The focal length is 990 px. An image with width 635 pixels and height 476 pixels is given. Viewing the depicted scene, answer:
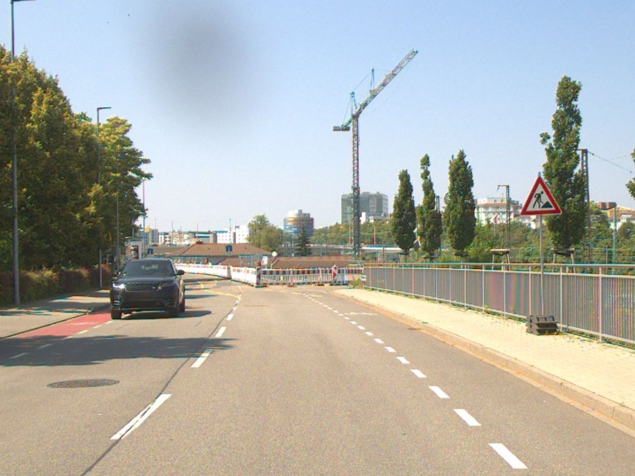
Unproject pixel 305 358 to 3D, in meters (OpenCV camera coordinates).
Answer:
(-0.19, 1.85, 15.92)

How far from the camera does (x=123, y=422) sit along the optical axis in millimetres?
9620

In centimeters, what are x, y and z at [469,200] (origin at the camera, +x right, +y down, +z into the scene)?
(615, -144, 3964)

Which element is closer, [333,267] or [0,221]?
[0,221]

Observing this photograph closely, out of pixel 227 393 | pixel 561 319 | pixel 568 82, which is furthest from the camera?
pixel 568 82

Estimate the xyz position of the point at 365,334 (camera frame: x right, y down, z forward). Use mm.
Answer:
(1045, 1989, 21360)

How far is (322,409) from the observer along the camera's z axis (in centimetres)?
1038

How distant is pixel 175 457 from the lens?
7845mm

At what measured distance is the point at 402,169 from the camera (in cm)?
5378

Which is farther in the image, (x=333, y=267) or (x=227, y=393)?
(x=333, y=267)

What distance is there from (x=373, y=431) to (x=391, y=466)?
5.01 feet

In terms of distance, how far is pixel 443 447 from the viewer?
27.0ft

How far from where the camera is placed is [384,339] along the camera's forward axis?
65.6ft

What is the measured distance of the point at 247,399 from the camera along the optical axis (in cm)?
1103

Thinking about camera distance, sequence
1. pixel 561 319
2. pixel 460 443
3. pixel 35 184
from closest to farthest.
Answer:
pixel 460 443
pixel 561 319
pixel 35 184

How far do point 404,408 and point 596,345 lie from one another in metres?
6.59

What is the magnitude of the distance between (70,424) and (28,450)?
1317 millimetres

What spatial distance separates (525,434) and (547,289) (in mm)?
12232

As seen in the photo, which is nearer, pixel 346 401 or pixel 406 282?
pixel 346 401

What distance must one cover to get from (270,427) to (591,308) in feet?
33.4

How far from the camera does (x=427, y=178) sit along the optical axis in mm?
46508

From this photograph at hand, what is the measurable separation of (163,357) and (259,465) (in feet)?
29.8

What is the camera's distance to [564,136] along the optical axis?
83.6 ft
